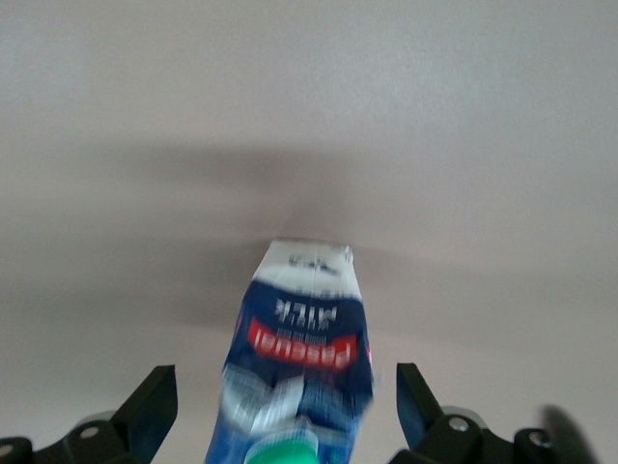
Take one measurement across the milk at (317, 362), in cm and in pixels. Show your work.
True span: about 6.6 cm
Endpoints: (231, 345), (371, 373)
Span in the image = sqrt((371 - 231)^2 + (373 - 345)^2) = 143 px
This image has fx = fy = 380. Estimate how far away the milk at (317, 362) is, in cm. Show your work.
Distance from the camera = focal length * true span / span in the image = 380 * 6.6 / 143 = 17.5 cm
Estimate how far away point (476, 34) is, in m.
0.280
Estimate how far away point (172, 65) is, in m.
0.293
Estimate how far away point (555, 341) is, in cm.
35.3
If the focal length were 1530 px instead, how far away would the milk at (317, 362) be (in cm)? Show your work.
Distance from the camera = focal length * true span / span in the image = 1530 * 6.6 / 143 = 70.6 cm
